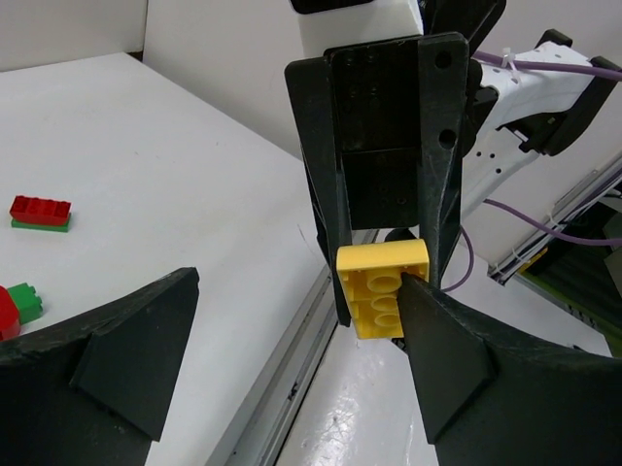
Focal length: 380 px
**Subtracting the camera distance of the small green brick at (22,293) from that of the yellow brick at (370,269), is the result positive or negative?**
Negative.

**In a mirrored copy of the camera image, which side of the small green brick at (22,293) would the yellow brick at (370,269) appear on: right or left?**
Left.

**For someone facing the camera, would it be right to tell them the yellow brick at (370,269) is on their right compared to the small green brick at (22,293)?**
No.

